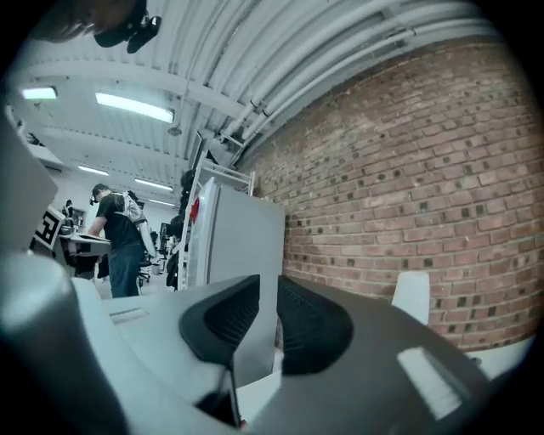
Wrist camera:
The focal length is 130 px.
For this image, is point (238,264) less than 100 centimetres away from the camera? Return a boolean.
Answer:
True
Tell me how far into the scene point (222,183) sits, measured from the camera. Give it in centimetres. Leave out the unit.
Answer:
140.1
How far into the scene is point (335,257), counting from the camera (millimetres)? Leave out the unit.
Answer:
636
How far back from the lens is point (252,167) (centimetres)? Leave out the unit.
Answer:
162.9
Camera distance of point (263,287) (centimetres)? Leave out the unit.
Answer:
71.4
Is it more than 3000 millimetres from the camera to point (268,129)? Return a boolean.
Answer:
False
